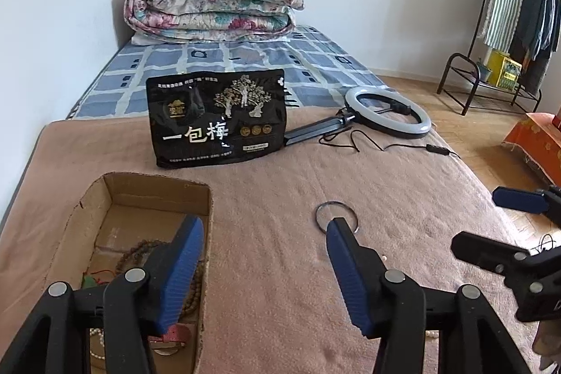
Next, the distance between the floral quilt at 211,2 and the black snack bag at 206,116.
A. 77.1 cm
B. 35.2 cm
A.
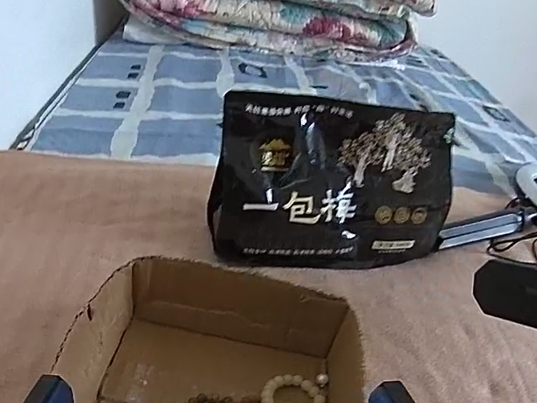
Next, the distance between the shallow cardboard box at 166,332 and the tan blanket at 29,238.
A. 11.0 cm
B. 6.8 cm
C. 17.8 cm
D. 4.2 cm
C.
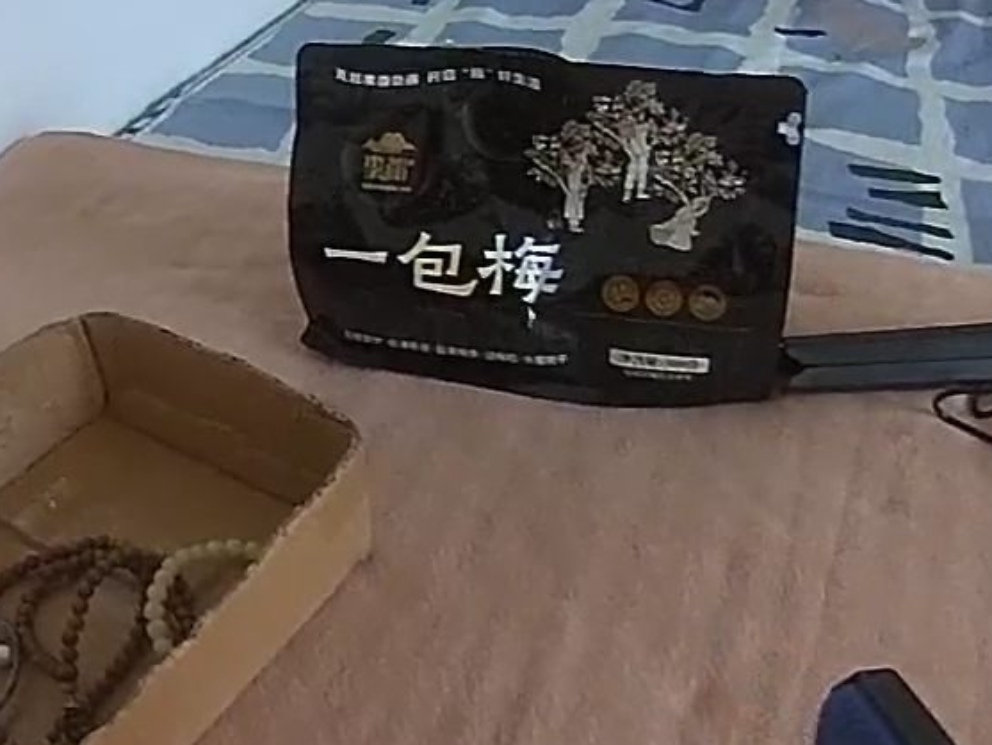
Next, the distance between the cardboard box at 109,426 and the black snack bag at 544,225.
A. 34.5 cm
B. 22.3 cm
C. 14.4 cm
B.
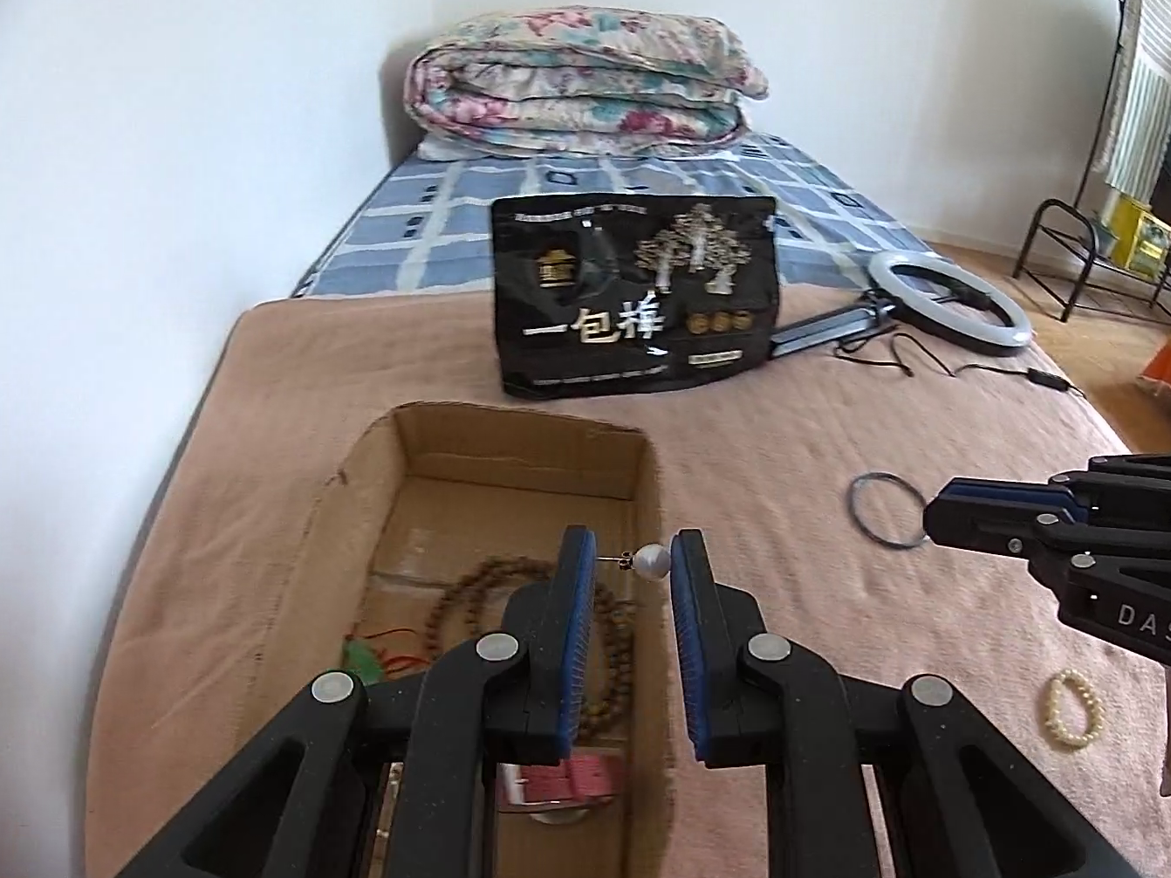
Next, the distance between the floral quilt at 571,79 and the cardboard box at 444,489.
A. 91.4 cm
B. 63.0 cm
A.
